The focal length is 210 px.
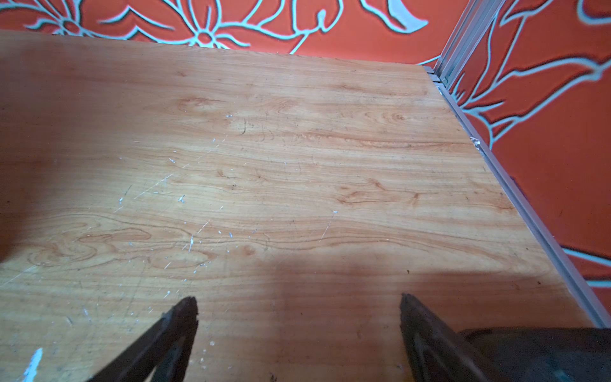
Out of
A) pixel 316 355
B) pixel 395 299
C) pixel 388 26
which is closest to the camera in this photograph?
pixel 316 355

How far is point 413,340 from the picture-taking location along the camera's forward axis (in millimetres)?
93

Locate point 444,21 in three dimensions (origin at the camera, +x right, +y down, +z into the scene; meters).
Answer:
(0.252, -0.268, 0.371)

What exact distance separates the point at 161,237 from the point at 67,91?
0.259m

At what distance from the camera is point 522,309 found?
0.161 metres

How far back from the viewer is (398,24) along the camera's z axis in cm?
37.3

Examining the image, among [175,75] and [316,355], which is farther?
[175,75]

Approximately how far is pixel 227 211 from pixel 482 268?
222 mm

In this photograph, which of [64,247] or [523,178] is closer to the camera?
[64,247]

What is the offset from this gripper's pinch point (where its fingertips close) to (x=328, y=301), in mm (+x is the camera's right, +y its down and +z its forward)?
(20, 27, 60)

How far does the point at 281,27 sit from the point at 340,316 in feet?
1.358

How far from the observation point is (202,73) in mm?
322

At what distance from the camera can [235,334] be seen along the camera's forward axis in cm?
14.0

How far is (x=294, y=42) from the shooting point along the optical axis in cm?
38.7

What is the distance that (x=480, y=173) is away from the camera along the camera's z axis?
0.242 meters

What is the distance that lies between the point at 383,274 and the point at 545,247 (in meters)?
0.164

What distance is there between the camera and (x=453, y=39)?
38.6 centimetres

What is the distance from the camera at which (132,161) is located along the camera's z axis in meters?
0.215

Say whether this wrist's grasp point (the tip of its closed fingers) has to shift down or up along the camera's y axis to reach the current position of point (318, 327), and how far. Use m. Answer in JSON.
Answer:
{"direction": "down", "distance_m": 0.039}

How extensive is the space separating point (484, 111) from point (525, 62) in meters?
0.071

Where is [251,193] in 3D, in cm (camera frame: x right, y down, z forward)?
(-4.6, 0.6, 20.4)

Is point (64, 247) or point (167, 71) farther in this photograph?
point (167, 71)

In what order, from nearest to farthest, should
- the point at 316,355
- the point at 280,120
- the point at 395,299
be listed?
the point at 316,355 < the point at 395,299 < the point at 280,120

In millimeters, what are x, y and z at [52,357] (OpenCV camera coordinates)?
(-147, 95, 127)

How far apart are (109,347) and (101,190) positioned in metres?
0.125

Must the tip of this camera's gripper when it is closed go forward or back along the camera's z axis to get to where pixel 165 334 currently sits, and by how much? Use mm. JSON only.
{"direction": "back", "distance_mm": 20}

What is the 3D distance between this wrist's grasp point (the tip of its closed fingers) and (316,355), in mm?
66
